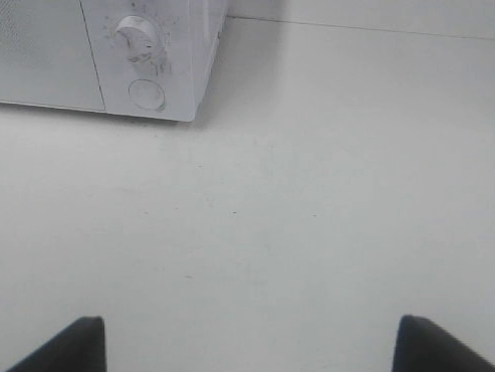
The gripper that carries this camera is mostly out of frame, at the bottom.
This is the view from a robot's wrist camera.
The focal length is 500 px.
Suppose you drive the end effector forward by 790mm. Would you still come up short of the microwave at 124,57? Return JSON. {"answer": false}
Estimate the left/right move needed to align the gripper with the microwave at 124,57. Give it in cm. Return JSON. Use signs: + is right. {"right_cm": -11.0}
